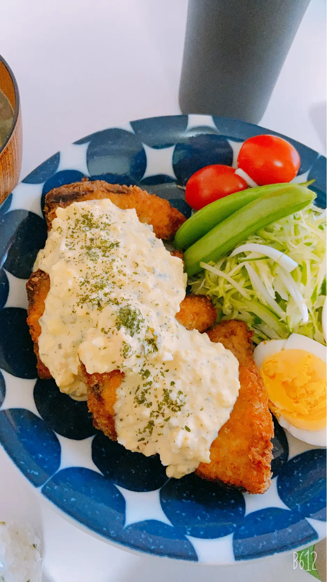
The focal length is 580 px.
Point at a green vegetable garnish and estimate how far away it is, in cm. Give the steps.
Position in the image: (220, 213)
Endpoints: (173, 241), (313, 180)
Span in the image = sqrt((313 - 173)^2 + (241 - 180)^2) = 153 px
Real span ≈ 7.2 cm
Depth = focal length * real span / span in the image = 580 * 7.2 / 153 = 27.3 cm
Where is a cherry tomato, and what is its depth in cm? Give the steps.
Position in the image: (269, 159)
Endpoints: (239, 153), (299, 166)
Span in the image = sqrt((299 - 239)^2 + (166 - 153)^2) = 61 px
Real span ≈ 3.0 cm
Depth = focal length * real span / span in the image = 580 * 3.0 / 61 = 28.5 cm
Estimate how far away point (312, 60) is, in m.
0.38
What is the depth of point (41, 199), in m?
0.27
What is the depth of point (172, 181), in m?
0.30
